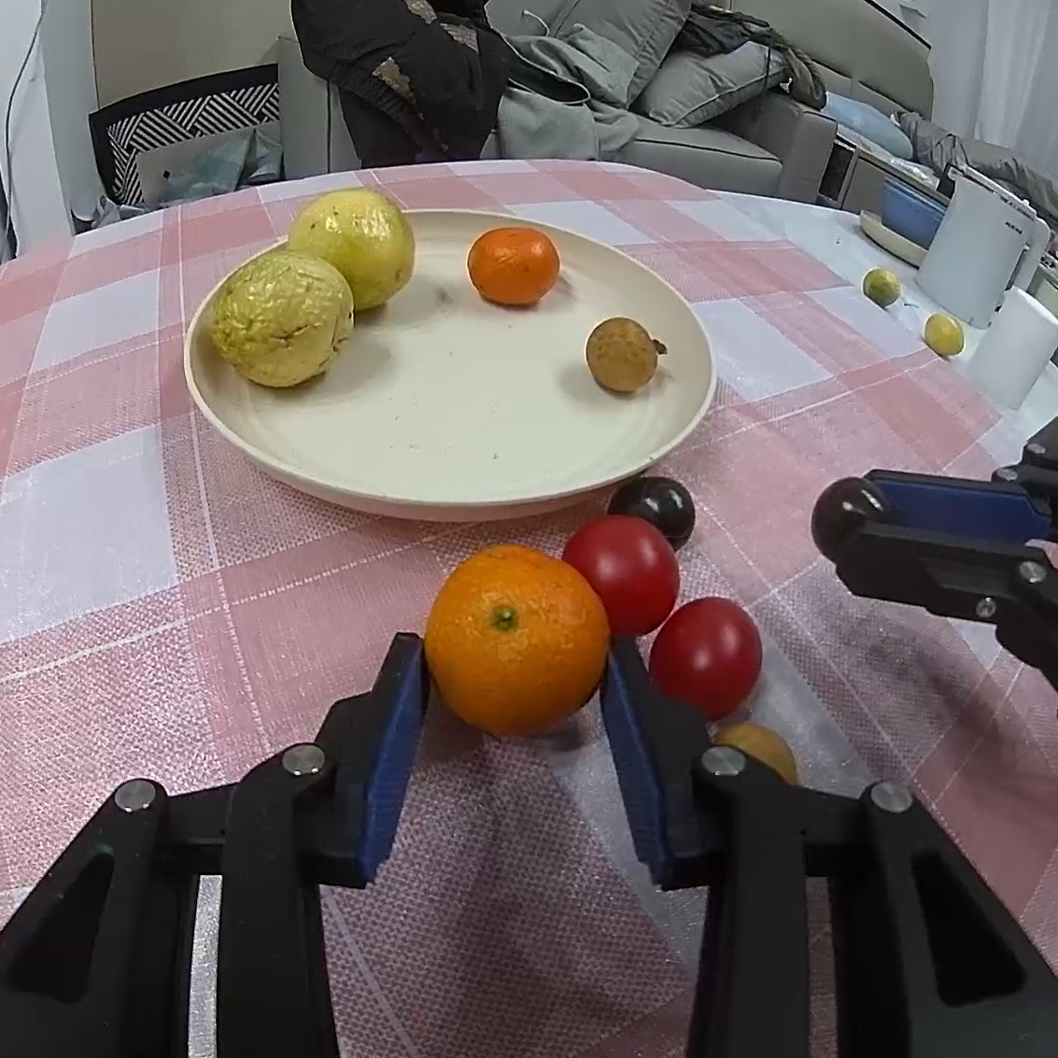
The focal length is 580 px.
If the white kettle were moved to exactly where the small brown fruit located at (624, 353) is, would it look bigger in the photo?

yes

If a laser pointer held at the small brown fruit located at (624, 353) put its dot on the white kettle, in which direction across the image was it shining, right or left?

right

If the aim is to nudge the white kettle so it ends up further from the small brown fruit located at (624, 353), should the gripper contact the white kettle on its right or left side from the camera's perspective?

left

